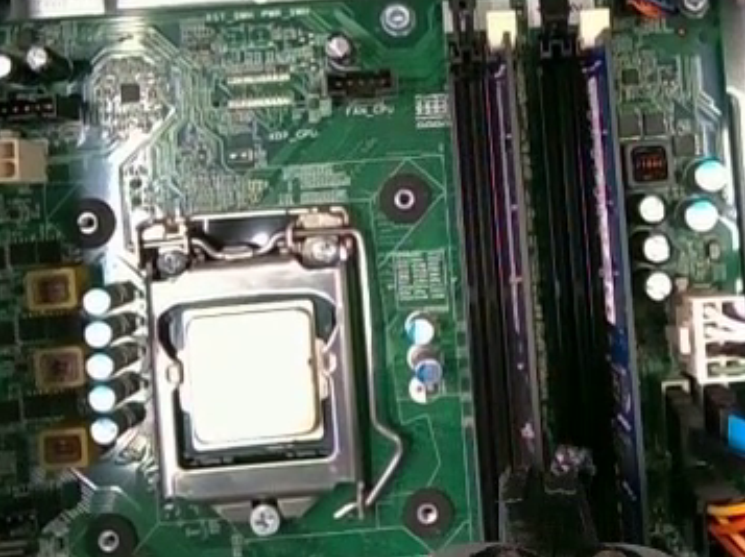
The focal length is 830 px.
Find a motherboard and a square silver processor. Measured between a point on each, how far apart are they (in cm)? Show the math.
Motherboard: pixel (213, 299), depth ≈ 19.1 cm
Square silver processor: pixel (251, 393), depth ≈ 19.0 cm
Difference across the image ≈ 2.3 cm
Depth difference = 19.1 − 19.0 = 0.1 cm
Distance = √(difference across the image² + depth difference²) = √(2.3² + 0.1²) = 2.3 cm
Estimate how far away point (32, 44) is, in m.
0.195
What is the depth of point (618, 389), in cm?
17.8
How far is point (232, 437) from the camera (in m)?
0.190
